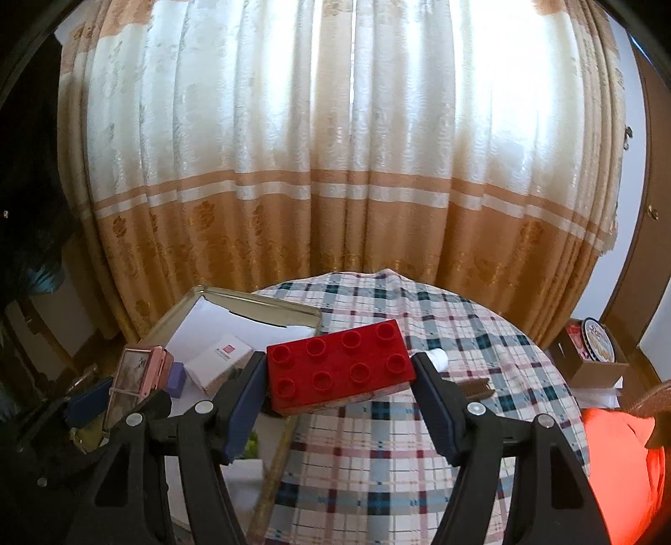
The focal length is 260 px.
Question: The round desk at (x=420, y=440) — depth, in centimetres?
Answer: Roughly 22.2 centimetres from the viewpoint.

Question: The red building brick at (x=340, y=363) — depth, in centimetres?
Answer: Roughly 10.5 centimetres from the viewpoint.

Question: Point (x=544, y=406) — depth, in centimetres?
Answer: Roughly 22.3 centimetres from the viewpoint.

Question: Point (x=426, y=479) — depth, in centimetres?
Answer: Roughly 18.4 centimetres from the viewpoint.

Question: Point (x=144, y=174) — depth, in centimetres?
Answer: Roughly 53.8 centimetres from the viewpoint.

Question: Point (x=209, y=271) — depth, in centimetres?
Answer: Roughly 71.1 centimetres from the viewpoint.

